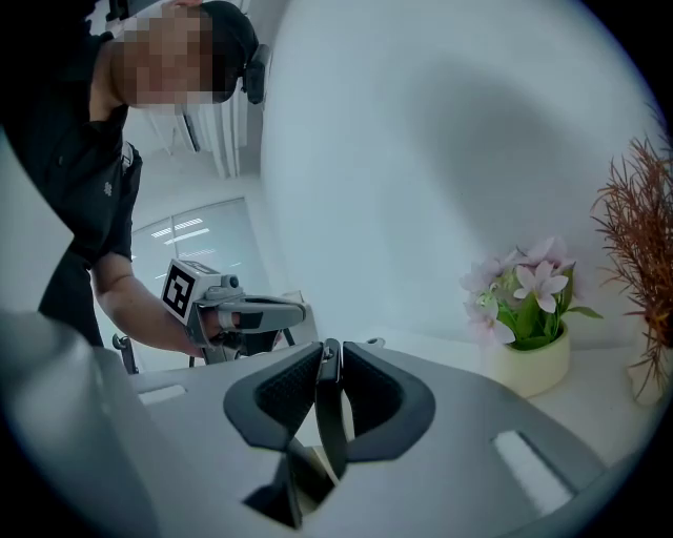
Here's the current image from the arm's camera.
From the camera's viewpoint, the closer of the spot at (337, 299) and the spot at (212, 273) is the spot at (212, 273).
From the look of it, the spot at (288, 181) is 102.1cm from the camera.
Between the spot at (208, 298) and the spot at (284, 220), the object deeper in the scene is the spot at (284, 220).
The estimated depth of the spot at (304, 212) from the camera is 93.7cm.
The range from the camera to the spot at (210, 230) is 174.6cm.
From the spot at (284, 220) to the spot at (208, 298) it is 137.8cm.
